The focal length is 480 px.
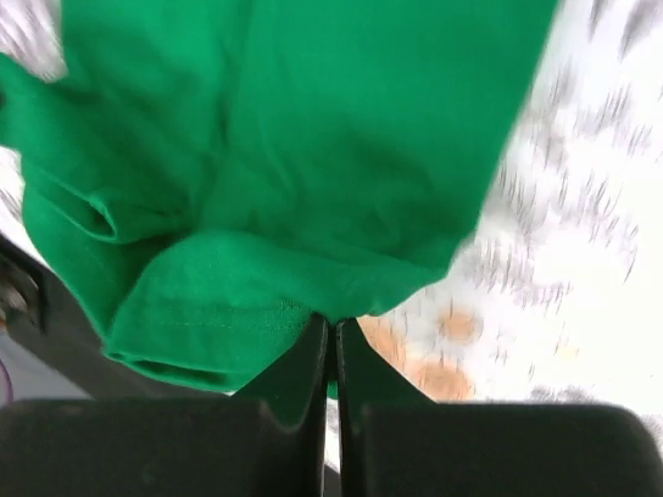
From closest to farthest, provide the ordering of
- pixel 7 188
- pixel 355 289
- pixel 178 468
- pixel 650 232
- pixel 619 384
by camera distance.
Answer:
pixel 178 468 < pixel 355 289 < pixel 650 232 < pixel 619 384 < pixel 7 188

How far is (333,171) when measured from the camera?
0.215 metres

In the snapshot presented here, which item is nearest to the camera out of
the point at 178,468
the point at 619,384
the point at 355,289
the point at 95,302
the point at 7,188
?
the point at 178,468

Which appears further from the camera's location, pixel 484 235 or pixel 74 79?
pixel 74 79

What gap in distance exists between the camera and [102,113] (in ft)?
0.838

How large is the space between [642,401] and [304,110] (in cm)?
19.3

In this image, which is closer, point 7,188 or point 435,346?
point 435,346

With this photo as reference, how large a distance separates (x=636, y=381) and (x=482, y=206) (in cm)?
10.0

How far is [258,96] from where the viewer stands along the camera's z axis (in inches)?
8.61

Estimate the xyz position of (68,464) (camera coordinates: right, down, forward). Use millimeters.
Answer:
(-17, 14, 31)

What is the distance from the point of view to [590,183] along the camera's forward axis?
17.7cm

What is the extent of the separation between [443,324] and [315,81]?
12.8cm

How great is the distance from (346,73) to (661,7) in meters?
0.108

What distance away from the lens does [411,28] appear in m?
0.177

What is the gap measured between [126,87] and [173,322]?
0.136 metres

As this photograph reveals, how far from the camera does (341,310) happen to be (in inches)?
5.72

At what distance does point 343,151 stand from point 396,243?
0.046 metres

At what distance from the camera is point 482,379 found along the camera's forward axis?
0.771ft

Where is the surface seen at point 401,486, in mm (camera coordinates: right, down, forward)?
(4, 15, 30)

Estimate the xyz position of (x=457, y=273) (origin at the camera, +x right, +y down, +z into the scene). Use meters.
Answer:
(0.058, 0.011, 0.217)

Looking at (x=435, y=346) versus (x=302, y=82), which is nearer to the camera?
(x=302, y=82)

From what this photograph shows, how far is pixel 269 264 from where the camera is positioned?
6.26 inches

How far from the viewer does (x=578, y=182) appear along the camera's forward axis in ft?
0.587
